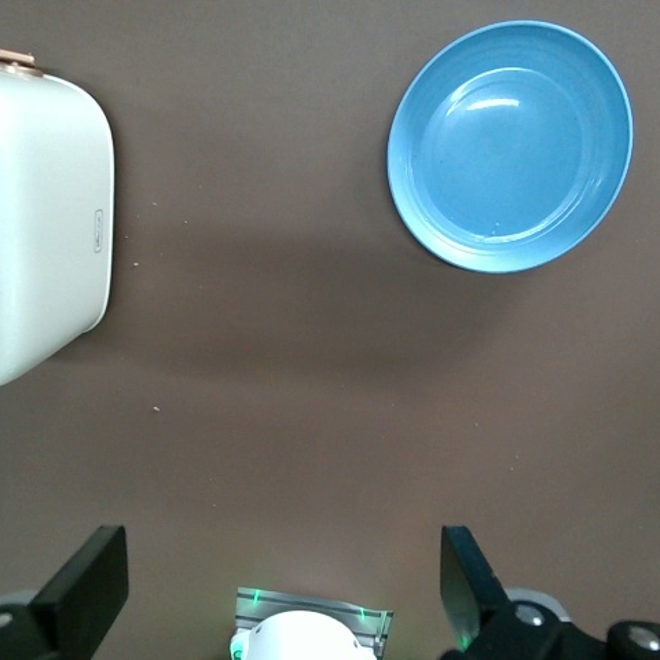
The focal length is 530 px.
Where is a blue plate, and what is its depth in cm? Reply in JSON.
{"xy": [510, 145], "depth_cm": 45.4}
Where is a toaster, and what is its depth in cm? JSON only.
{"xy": [26, 206], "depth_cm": 35.4}
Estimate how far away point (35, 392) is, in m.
0.575
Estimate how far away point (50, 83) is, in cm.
41.2
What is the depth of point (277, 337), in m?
0.536
